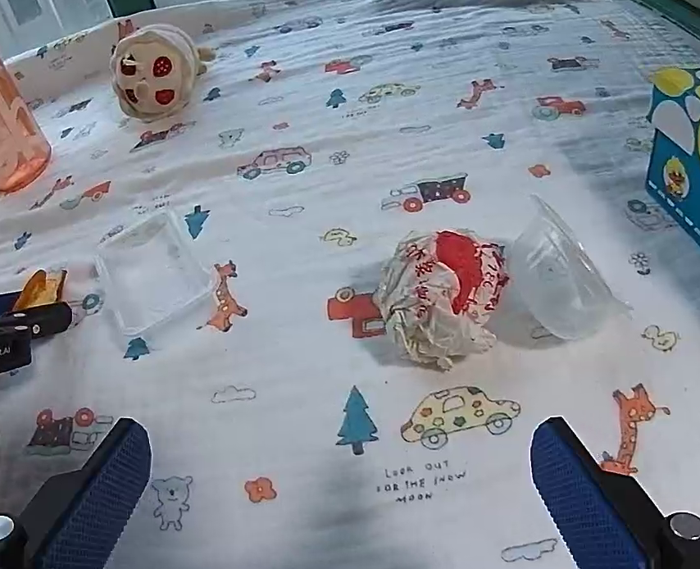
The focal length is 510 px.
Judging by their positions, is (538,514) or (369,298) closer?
(538,514)

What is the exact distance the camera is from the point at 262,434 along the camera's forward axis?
0.713 ft

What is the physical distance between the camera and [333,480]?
7.83 inches

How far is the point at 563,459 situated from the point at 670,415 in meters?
0.134

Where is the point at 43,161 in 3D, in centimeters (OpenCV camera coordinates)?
(-29.7, -12.0, 41.6)

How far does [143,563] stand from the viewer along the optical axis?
0.181 meters

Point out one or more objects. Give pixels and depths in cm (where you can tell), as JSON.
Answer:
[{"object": "peel", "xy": [44, 289], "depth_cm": 28.3}, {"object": "clear cup", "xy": [567, 273]}, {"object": "bed", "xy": [419, 548], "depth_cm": 17.4}, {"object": "crumpled wrapper", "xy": [439, 298], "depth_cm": 20.1}]

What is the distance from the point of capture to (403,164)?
328 millimetres

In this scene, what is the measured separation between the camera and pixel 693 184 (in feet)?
0.750

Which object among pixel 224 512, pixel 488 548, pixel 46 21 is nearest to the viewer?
pixel 488 548

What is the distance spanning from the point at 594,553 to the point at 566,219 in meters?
0.230

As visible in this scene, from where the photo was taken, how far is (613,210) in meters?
0.272

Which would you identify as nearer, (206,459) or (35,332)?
(206,459)

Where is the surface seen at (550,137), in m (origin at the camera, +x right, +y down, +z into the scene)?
(0.141, -0.103, 0.325)

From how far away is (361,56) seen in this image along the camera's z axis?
0.449 meters

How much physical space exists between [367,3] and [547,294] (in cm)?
46.8

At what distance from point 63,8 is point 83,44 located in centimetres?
8.0

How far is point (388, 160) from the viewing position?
0.333 meters
